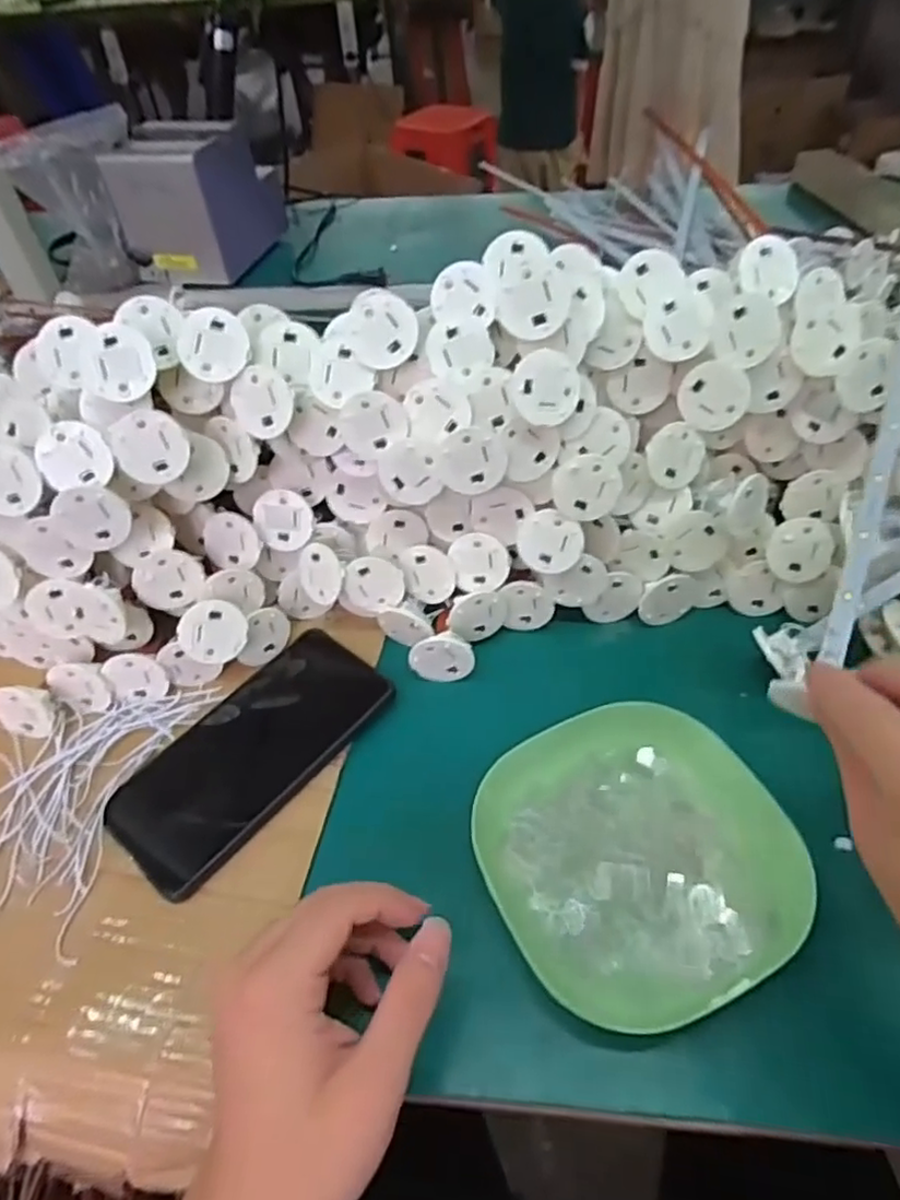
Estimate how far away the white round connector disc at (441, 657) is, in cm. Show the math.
Edge pixels: (407, 658), (475, 658)
Physical span ≈ 4.1 cm
Span in pixels = 475 − 407 = 68 px
Focal length ≈ 690 px
Depth = focal length × physical span / span in pixels = 690 × 4.1 / 68 = 41.6 cm
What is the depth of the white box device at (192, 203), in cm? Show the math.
Edge pixels: (112, 201), (285, 201)
Physical span ≈ 21.3 cm
Span in pixels = 285 − 112 = 173 px
Depth = focal length × physical span / span in pixels = 690 × 21.3 / 173 = 85.0 cm
